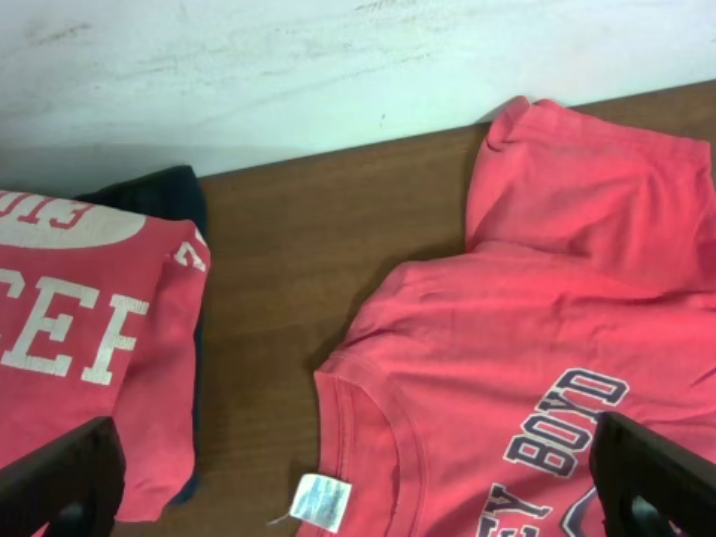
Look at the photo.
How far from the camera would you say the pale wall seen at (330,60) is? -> I'd say 33.6 cm.
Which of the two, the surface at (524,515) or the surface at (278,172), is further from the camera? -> The surface at (278,172), it's more distant.
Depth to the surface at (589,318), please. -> 36.4 cm, roughly.
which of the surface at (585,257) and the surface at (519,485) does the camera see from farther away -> The surface at (585,257), it's more distant.
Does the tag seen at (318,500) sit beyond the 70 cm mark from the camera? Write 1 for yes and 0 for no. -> 0
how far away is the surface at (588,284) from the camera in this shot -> It's roughly 37.3 cm from the lens.
